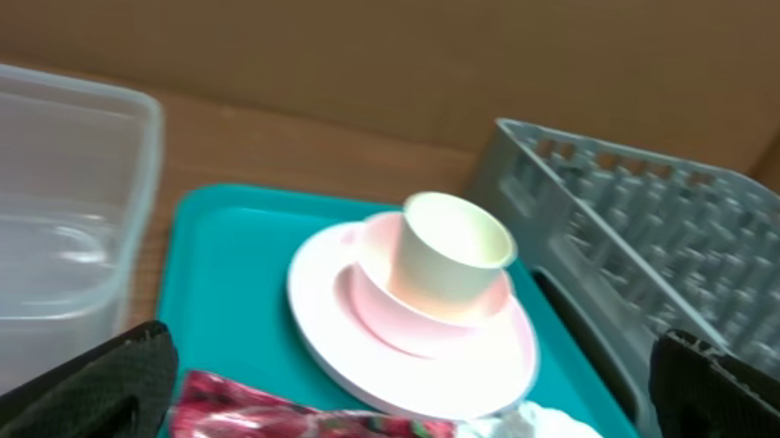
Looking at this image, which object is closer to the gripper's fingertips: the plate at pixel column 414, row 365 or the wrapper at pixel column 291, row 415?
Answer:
wrapper
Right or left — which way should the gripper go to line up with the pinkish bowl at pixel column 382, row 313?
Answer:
left
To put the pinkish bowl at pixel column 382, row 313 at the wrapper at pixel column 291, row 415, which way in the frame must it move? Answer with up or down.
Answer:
down
